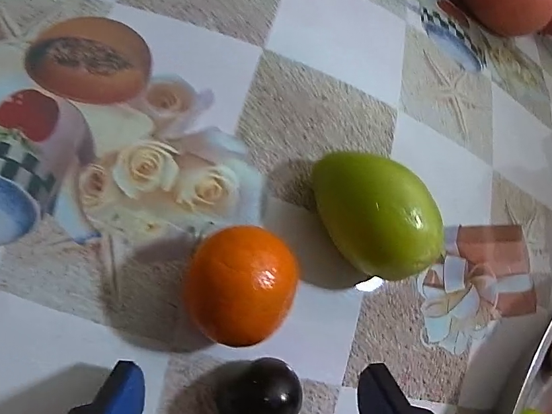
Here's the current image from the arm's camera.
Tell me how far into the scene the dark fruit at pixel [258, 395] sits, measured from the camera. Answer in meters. 0.116 m
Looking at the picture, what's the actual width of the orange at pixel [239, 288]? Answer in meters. 0.032 m
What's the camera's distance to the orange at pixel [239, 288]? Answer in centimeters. 11.0 cm
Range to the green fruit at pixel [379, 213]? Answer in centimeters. 12.5 cm
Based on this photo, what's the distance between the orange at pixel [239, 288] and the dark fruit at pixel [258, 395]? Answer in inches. 1.3 in
